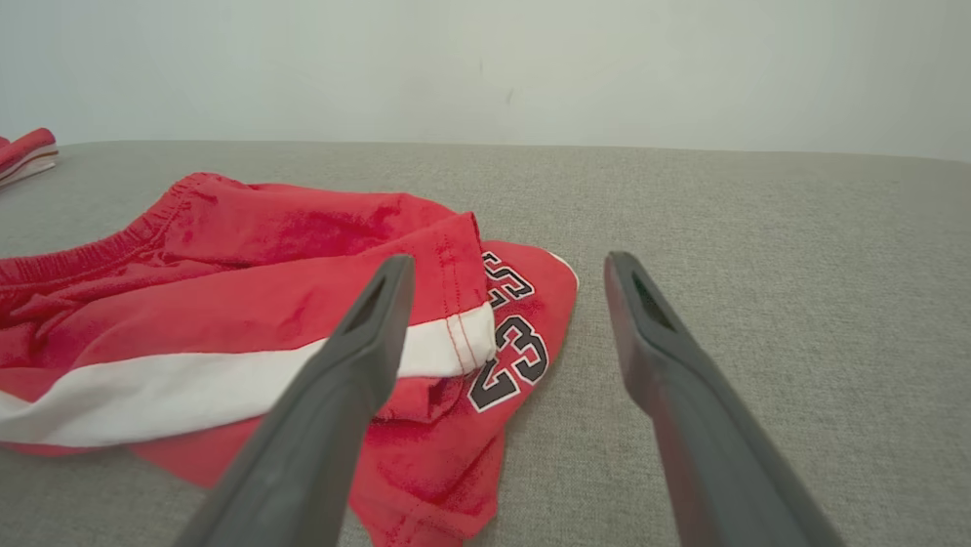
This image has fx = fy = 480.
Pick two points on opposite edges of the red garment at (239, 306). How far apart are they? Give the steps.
Real size: about 14.8 cm
Endpoints: (186, 478), (278, 184)
Size in pixels = sqrt((278 - 186)^2 + (478 - 184)^2) = 308 px
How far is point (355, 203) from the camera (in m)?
0.245
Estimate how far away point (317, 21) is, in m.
0.584
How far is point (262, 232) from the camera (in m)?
0.246
